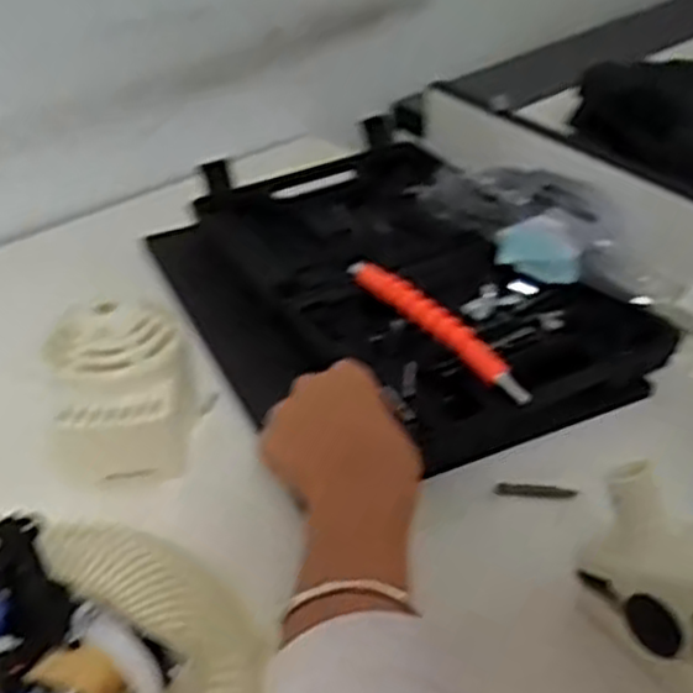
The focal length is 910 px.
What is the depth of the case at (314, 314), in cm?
65.3
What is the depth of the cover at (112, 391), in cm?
54.2
